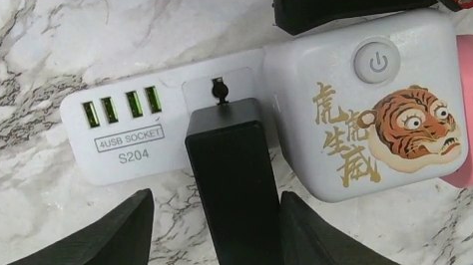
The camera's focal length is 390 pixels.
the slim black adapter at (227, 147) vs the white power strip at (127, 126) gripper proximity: The slim black adapter
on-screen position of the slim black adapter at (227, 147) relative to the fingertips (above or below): Above
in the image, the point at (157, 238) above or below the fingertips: Below
